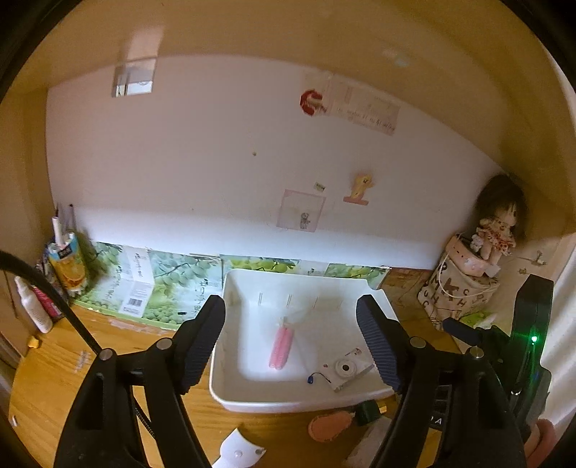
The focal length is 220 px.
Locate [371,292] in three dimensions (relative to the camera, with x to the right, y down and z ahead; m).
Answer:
(0.180, 0.112, 0.448)

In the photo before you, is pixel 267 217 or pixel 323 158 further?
pixel 267 217

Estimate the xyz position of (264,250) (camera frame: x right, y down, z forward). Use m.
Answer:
(-0.043, 0.018, 0.403)

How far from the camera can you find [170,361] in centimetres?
6.6

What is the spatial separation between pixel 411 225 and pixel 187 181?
439 mm

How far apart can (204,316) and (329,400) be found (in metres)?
0.22

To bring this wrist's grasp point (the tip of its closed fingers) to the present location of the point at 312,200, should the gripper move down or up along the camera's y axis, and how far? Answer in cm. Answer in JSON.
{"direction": "up", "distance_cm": 10.1}

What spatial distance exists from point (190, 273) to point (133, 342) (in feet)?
0.61

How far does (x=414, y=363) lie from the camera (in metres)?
0.06

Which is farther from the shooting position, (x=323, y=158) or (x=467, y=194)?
(x=467, y=194)

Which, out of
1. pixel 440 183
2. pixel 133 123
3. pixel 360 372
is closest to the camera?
pixel 133 123

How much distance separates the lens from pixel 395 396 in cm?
29.2

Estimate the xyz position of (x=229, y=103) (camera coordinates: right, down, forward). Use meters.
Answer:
(-0.083, -0.194, 0.261)

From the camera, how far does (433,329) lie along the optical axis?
446mm

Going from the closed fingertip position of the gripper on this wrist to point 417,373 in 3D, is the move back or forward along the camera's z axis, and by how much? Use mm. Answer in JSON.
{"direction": "back", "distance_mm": 75}

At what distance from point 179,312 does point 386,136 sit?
1.601ft

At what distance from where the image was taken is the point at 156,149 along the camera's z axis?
0.910 ft

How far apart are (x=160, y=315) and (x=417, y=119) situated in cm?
59.3

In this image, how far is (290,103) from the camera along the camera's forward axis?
10.71 inches

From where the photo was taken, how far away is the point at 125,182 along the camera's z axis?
0.961 feet

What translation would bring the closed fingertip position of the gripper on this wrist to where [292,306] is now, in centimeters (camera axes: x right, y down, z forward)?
(0.8, 10.3, 31.6)

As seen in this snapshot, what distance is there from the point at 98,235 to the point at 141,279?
14.0 cm

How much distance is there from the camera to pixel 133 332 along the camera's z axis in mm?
303

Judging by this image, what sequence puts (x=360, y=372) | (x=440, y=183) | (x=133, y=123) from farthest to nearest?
(x=440, y=183), (x=360, y=372), (x=133, y=123)

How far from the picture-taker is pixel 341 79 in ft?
0.83

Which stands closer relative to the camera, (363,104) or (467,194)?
(363,104)

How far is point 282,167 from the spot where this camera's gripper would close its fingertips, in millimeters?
244
